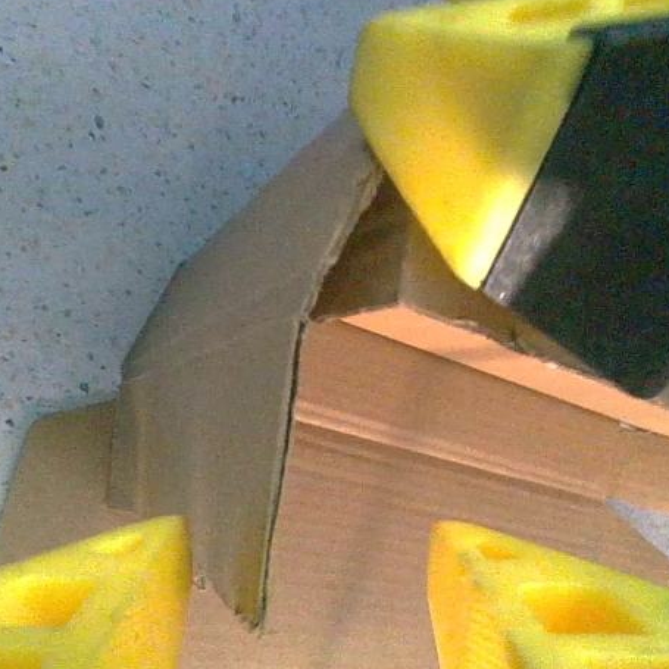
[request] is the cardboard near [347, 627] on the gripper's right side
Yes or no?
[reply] Yes
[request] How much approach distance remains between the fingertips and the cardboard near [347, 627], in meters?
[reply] About 0.104 meters
